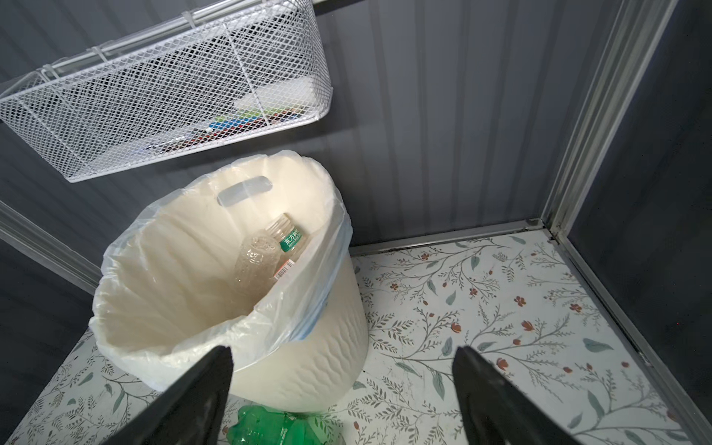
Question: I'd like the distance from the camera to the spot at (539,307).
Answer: 40.9 cm

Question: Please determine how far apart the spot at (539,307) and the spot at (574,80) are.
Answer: 33.1 cm

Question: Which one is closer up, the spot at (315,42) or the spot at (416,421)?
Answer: the spot at (315,42)

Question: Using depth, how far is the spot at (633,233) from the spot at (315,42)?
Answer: 52.1 cm

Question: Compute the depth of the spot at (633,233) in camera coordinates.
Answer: 37.3 cm

